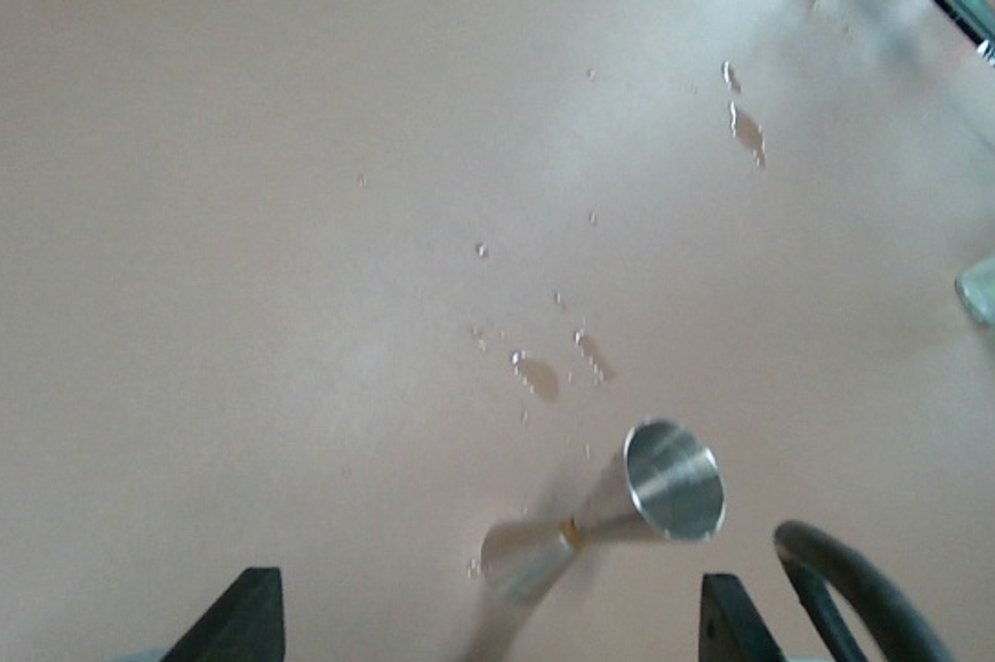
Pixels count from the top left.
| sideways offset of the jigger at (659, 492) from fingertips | right by 0.060 meters |
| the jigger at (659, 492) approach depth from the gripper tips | 0.121 meters |
